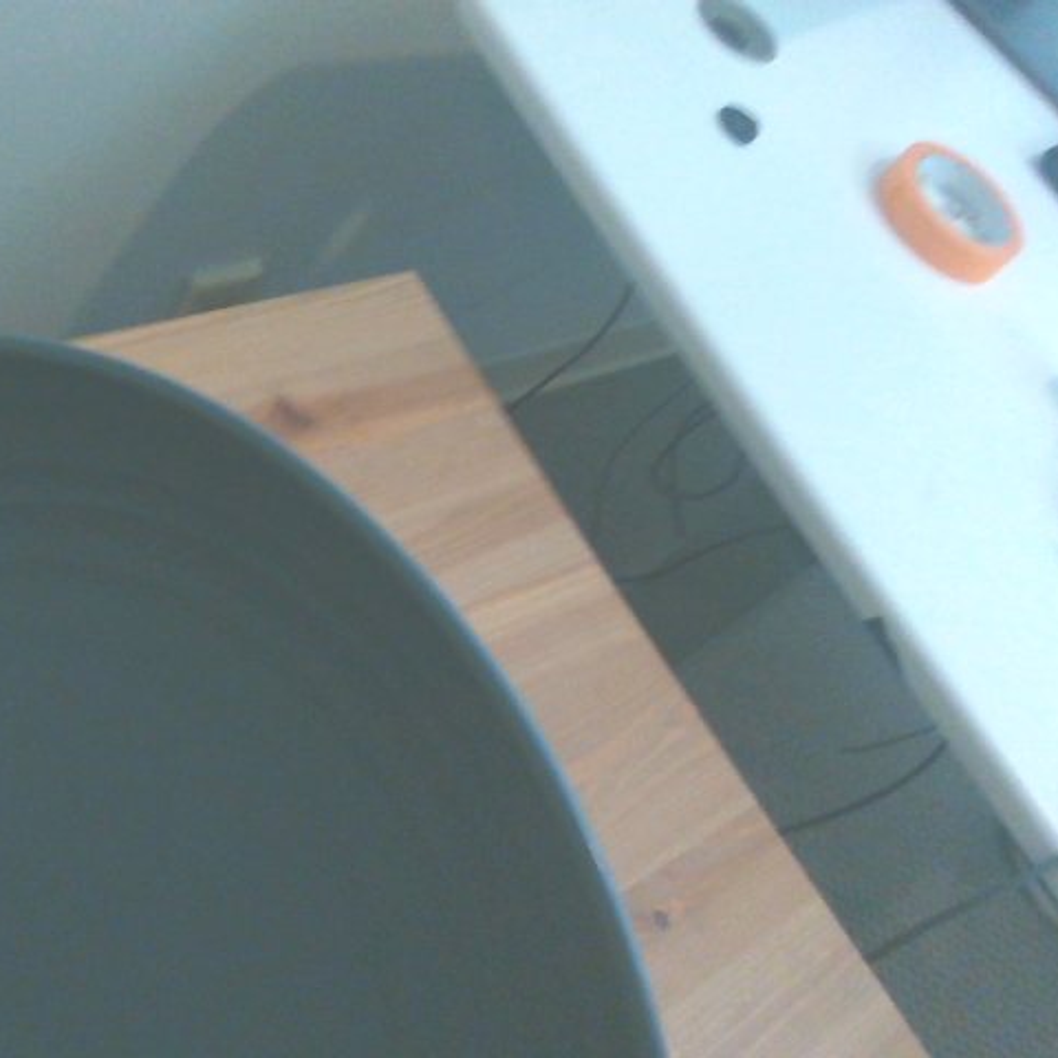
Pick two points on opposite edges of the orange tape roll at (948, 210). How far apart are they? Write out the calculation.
True span ~ 9.9 cm
Edge pixels: (897, 160), (1003, 266)
Apparent span = sqrt((1003 - 897)**2 + (266 - 160)**2) = 150 px
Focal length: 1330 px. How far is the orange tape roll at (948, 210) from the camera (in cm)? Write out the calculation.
Distance = focal length * true span / apparent span = 1330 * 9.9 / 150 = 87.8 cm
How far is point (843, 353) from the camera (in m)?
0.80
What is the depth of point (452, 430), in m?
0.65
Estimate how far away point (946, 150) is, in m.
0.93
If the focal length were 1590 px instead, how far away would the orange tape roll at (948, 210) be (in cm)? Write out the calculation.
Distance = focal length * true span / apparent span = 1590 * 9.9 / 150 = 104.9 cm
